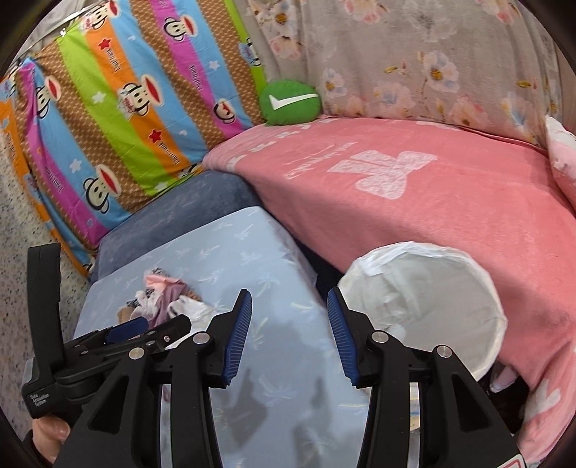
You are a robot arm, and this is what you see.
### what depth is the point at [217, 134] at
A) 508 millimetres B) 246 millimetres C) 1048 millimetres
C

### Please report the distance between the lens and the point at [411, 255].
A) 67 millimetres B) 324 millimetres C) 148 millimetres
B

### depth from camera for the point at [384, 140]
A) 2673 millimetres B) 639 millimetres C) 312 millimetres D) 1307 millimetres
B

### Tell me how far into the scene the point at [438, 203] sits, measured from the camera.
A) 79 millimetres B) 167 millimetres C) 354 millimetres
C

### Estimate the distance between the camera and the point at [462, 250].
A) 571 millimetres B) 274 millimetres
B

